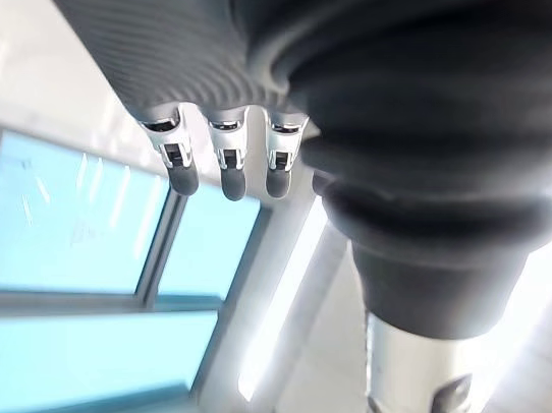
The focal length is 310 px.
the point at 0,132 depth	1.345 metres
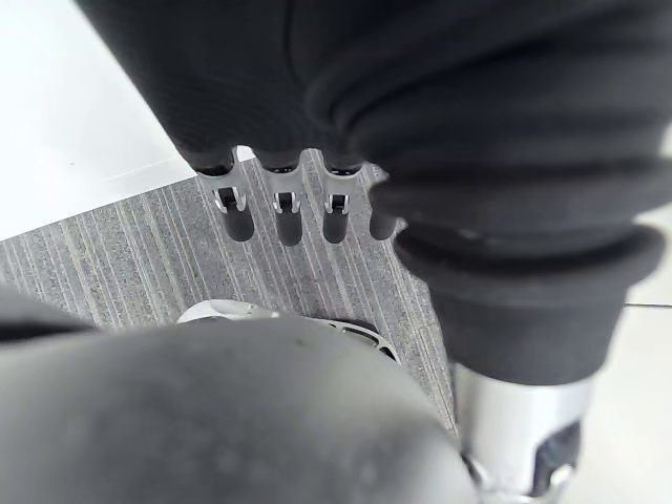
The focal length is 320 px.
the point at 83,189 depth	0.529 metres
